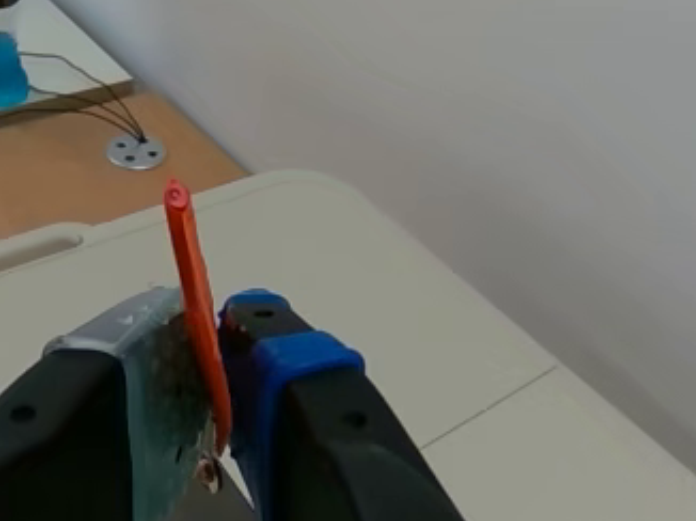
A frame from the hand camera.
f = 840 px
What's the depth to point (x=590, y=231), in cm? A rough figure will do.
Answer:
71 centimetres
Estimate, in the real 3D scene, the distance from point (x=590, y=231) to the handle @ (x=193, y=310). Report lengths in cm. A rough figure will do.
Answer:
63 centimetres
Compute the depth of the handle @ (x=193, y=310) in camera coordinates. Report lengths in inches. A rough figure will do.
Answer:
5 inches
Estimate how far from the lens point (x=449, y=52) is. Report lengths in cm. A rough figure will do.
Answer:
76 centimetres
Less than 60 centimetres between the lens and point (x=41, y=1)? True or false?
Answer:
false
